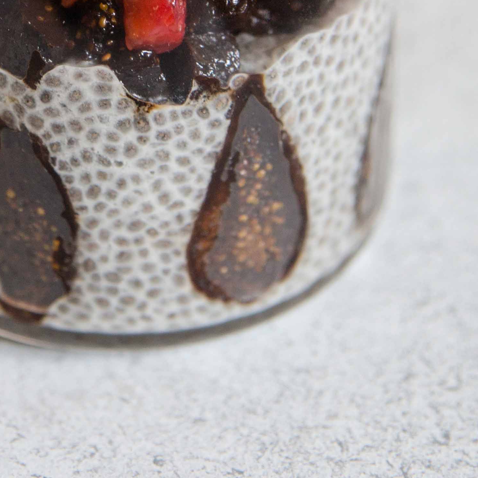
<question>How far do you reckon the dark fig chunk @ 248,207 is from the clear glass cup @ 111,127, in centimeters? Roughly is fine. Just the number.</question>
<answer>3</answer>
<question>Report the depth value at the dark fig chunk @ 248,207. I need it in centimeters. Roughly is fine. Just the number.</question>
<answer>35</answer>
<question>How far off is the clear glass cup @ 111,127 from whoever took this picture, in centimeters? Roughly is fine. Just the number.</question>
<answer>34</answer>
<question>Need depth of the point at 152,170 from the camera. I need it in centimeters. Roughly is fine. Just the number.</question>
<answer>35</answer>
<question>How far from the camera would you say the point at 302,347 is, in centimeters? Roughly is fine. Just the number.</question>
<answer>38</answer>
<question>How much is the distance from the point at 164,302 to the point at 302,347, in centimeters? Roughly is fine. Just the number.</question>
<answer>3</answer>
